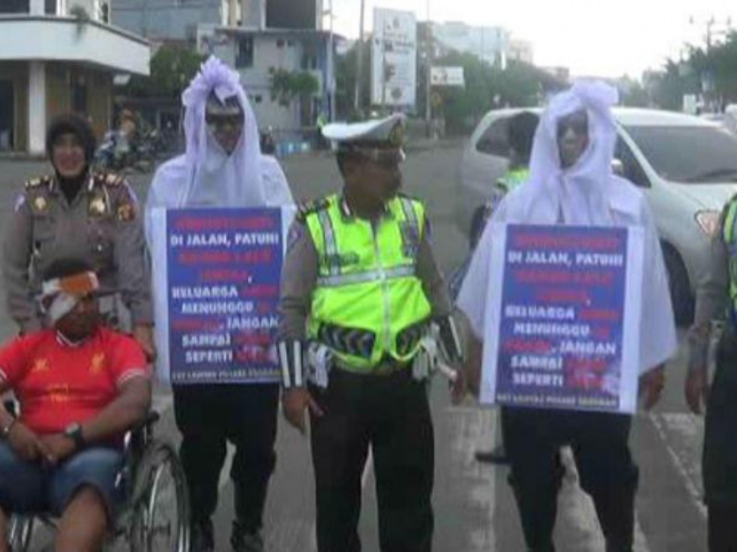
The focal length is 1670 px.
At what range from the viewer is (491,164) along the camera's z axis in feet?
57.8

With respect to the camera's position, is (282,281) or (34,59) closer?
(282,281)

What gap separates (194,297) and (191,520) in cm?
95

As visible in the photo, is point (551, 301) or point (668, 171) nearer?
point (551, 301)

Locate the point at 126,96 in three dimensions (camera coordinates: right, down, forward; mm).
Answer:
(-10725, -7947, 74201)

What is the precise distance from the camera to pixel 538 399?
580 centimetres

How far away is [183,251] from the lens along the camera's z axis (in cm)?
659

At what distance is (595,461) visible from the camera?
5.85 meters

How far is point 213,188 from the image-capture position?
22.0 ft

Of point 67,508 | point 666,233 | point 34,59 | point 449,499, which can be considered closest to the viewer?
point 67,508

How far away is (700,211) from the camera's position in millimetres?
14179

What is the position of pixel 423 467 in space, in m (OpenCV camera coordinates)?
(0.19, 0.67, 5.85)

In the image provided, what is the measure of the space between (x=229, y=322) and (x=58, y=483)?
103cm

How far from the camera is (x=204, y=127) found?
6.62 m

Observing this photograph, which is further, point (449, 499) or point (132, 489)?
point (449, 499)

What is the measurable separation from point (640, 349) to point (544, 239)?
20.4 inches

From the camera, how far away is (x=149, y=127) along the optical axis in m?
65.2

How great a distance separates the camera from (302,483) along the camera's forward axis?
854 centimetres

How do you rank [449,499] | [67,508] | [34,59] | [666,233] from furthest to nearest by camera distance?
[34,59]
[666,233]
[449,499]
[67,508]

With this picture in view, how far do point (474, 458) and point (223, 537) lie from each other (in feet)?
6.82

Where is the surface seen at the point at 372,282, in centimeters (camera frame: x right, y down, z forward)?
(2, 2, 567)

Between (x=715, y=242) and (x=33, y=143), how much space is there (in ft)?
170

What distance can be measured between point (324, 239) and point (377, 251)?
7.3 inches
